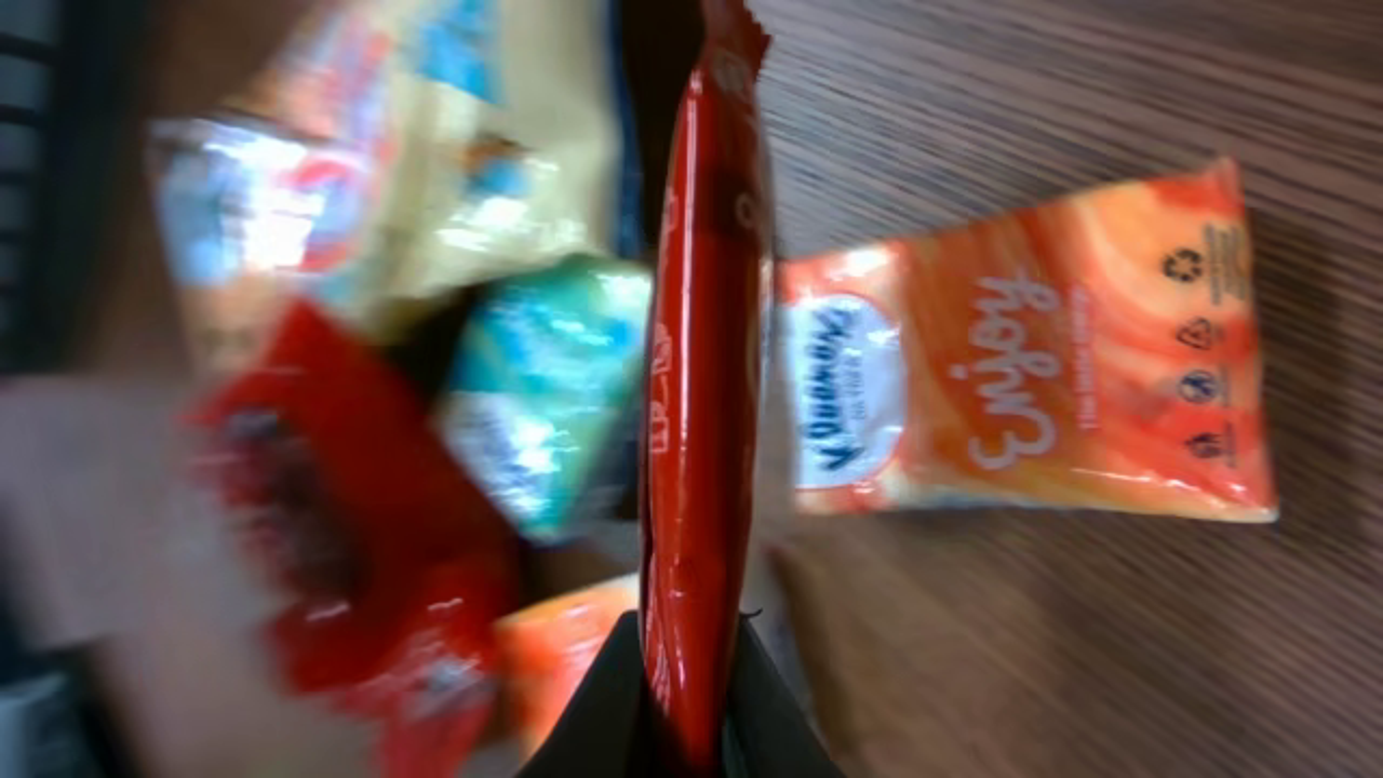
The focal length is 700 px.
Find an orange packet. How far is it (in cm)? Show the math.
Position in the image: (1025, 366)
Edge pixels: (1007, 215), (1037, 503)
Size in pixels = √((1037 − 1007)² + (503 − 215)²) = 290 px
Real size ≈ 4.6 cm
Distance from the camera = focal length × real size ÷ size in pixels = 700 × 4.6 ÷ 290 = 11.1 cm
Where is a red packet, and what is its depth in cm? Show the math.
Position in the image: (714, 299)
Edge pixels: (648, 381), (756, 390)
Size in pixels = √((756 − 648)² + (390 − 381)²) = 108 px
Real size ≈ 1.2 cm
Distance from the camera = focal length × real size ÷ size in pixels = 700 × 1.2 ÷ 108 = 7.8 cm
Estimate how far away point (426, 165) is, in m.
0.169
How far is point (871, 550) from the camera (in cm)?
15.4
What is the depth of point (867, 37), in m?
0.153
